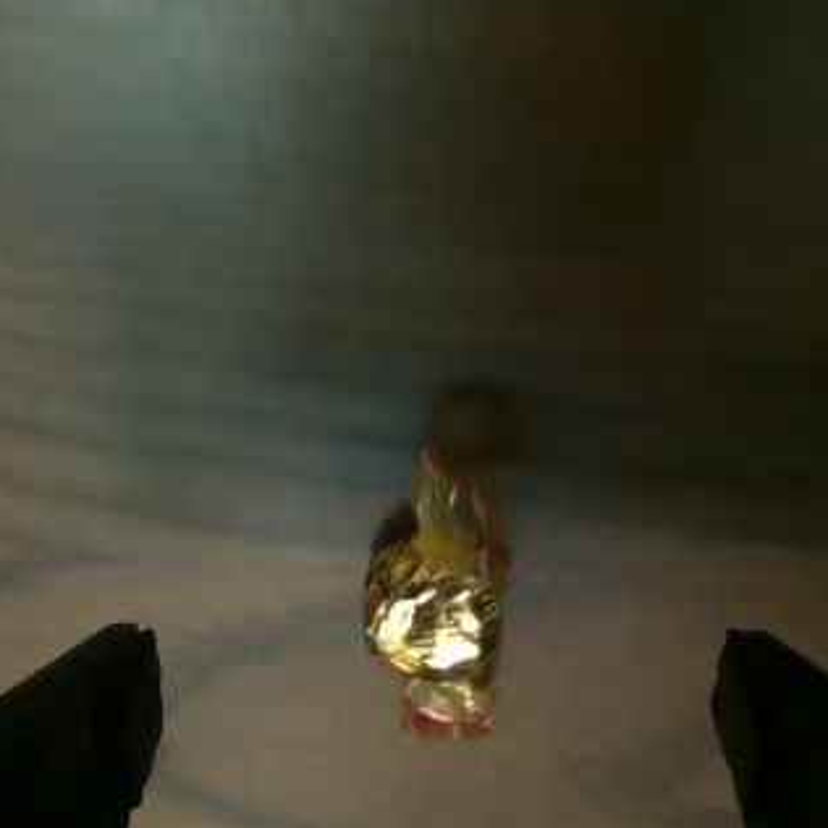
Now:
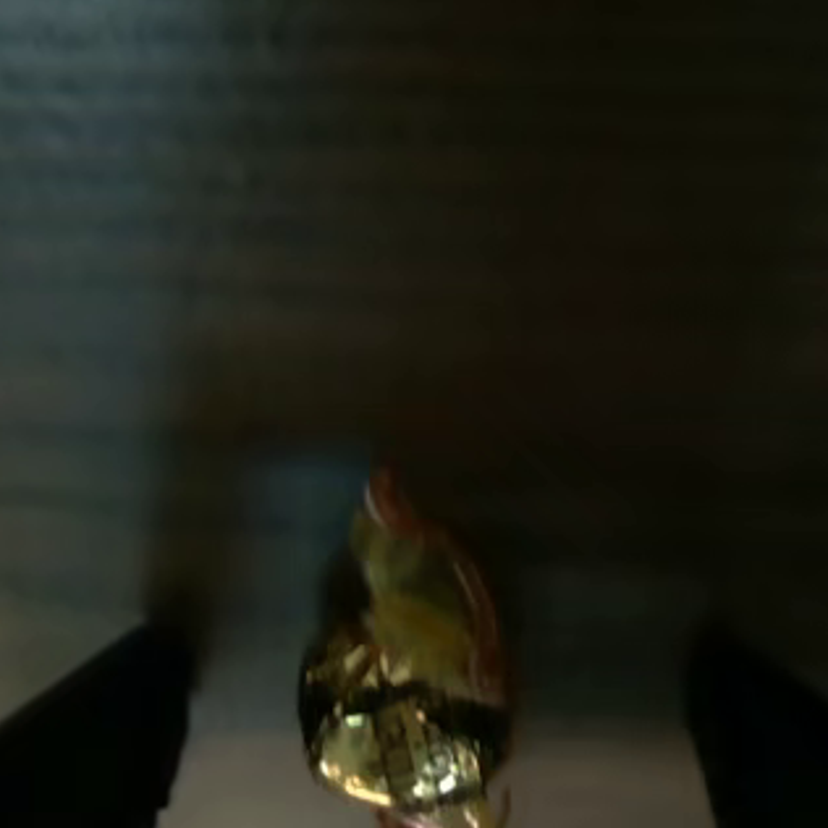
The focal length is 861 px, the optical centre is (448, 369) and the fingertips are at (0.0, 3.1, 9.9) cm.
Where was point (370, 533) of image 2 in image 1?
[422, 481]
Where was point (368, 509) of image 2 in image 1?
[423, 463]
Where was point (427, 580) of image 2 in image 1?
[455, 512]
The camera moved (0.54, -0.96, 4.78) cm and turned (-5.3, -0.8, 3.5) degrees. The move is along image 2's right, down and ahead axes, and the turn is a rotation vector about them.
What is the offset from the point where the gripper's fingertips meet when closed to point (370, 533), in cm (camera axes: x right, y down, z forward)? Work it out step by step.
Match in image 1: (422, 481)
Lens distortion: small
Without the rotation = (422, 481) rotated by (5.3, 0.8, -3.5) degrees = (439, 402)
Parallax in y = 402 - 533 = -131 px
Pixels from centre = 402 - 369 = 33 px
Depth = (focal length × move down - pixels from centre × move ahead) / parallax = (861 × (-0.96) - 33 × 4.78) / (-131) = (-826.56 - 157.74) / (-131) = -984.3 / (-131) = 7.5 cm
Right of the camera = (x - centre x) × depth / focal length = (370 - 448) × 7.5 / 861 = -0.7 cm
Down from the camera = (y - centre y) × depth / focal length = (533 - 369) × 7.5 / 861 = 1.4 cm
From the fingertips = (right, down, depth) - fingertips = (-0.7, 1.4, 7.5) - (0.0, 3.1, 9.9) = (-0.7, -1.7, -2.4) cm
Would closing now pinch that exact spot? no
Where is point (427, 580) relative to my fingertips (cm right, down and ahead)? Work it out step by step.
Match in image 1: (455, 512)
Lens distortion: small
Without the rotation = (455, 512) rotated by (5.3, 0.8, -3.5) degrees = (473, 430)
Parallax in y = 430 - 580 = -150 px
Pixels from centre = 430 - 369 = 61 px
Depth = (focal length × move down - pixels from centre × move ahead) / parallax = (861 × (-0.96) - 61 × 4.78) / (-150) = (-826.56 - 291.58) / (-150) = -1118.14 / (-150) = 7.5 cm
Right of the camera = (x - centre x) × depth / focal length = (427 - 448) × 7.5 / 861 = -0.2 cm
Down from the camera = (y - centre y) × depth / focal length = (580 - 369) × 7.5 / 861 = 1.8 cm
From the fingertips = (right, down, depth) - fingertips = (-0.2, 1.8, 7.5) - (0.0, 3.1, 9.9) = (-0.2, -1.3, -2.4) cm
Would closing now pinch that exact spot? no
